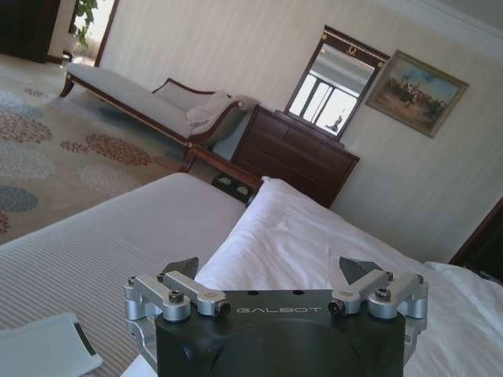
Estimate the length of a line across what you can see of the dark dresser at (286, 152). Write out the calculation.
Physical size: about 113.8 cm
Edges: (244, 132), (344, 181)
Size in pixels = sqrt((344 - 244)^2 + (181 - 132)^2) = 111 px
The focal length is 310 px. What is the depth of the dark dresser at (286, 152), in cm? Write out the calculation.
Depth = focal length * physical size / size in pixels = 310 * 113.8 / 111 = 317.8 cm
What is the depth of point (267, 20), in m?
3.37
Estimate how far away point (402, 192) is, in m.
3.50
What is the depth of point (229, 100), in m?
2.92
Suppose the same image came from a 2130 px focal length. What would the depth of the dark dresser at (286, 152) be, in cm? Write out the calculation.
Depth = focal length * physical size / size in pixels = 2130 * 113.8 / 111 = 2183.7 cm
